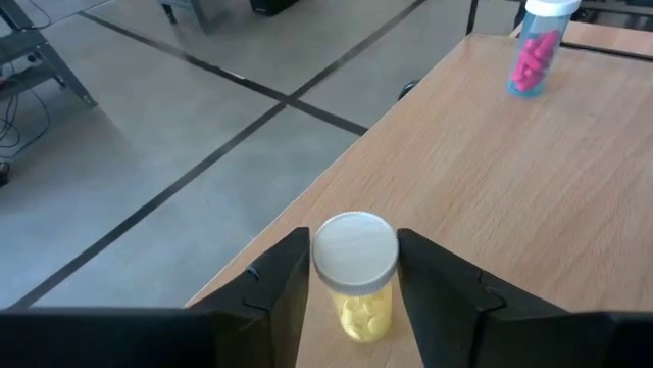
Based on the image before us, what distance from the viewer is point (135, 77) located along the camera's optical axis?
2.551 m

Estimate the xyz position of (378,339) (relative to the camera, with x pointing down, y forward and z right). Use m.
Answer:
(0.063, 0.137, 0.021)

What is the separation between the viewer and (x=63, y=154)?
2.004 meters

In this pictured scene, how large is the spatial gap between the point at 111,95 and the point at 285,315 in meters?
2.910

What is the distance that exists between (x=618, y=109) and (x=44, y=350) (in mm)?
273

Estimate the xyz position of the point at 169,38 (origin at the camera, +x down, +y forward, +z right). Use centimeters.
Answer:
(-134.0, 296.4, -143.5)

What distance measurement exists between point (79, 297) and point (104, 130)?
1214 millimetres

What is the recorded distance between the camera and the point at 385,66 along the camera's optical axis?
2.126 m

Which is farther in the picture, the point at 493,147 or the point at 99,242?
the point at 99,242

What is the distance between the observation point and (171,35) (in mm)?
2996

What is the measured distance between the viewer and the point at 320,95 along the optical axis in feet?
6.634

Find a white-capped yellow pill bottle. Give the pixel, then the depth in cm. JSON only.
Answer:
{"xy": [355, 275], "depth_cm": 9.3}

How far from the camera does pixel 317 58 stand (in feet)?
7.623

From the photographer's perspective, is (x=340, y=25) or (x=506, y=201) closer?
(x=506, y=201)

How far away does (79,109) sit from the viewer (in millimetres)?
2335

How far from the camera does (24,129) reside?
224.6 centimetres

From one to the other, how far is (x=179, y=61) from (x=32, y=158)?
1.196 meters

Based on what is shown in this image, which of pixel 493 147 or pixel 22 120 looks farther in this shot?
pixel 22 120

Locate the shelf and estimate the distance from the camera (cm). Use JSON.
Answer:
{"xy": [531, 204], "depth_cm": 16.7}
